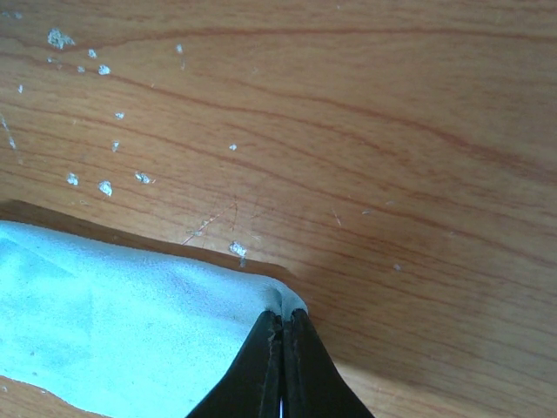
In terms of distance to the camera, between the spot at pixel column 460, row 70 and the spot at pixel column 23, row 396 the larger belongs to the spot at pixel column 23, row 396.
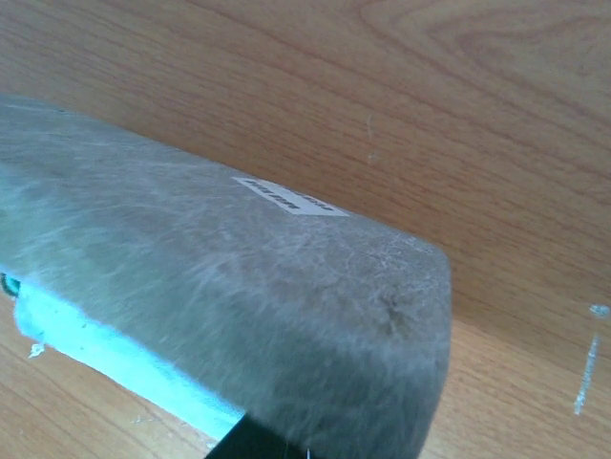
In terms of distance to the camera, between the spot at pixel column 338, row 89 and the spot at pixel column 168, row 209 the larger belongs to the spot at pixel column 338, row 89.
